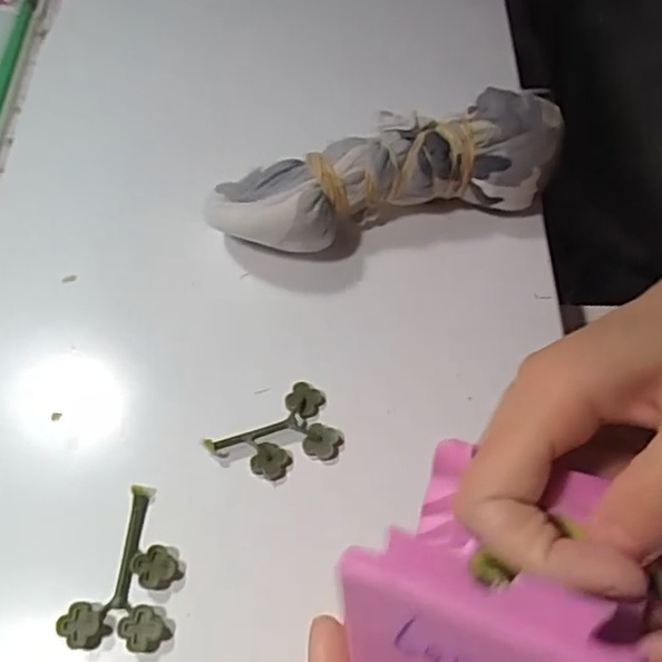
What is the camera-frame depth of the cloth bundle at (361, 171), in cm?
28.6
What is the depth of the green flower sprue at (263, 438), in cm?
24.9
